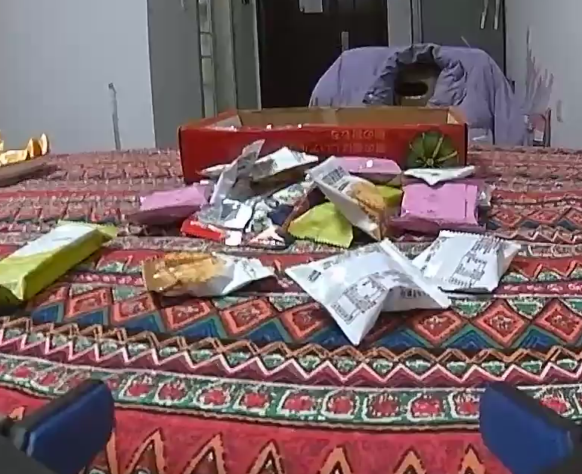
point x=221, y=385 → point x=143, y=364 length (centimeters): 5
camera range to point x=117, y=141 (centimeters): 313
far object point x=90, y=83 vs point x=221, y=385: point x=90, y=83
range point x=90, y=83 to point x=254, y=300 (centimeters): 308
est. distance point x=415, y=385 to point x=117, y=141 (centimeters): 314
